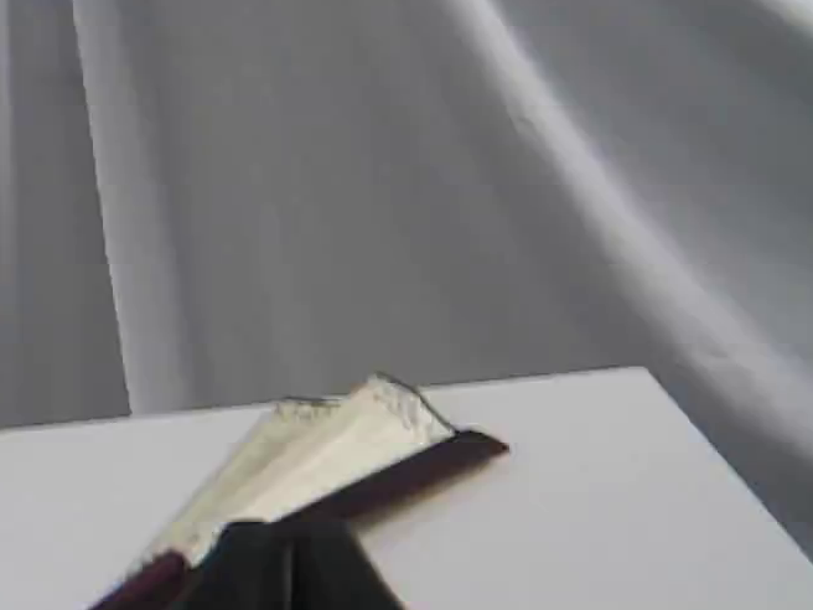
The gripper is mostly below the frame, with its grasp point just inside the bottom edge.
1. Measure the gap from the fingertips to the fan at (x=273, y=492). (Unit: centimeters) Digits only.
44.7
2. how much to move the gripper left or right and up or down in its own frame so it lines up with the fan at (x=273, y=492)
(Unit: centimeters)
left by 0.1, down by 19.8
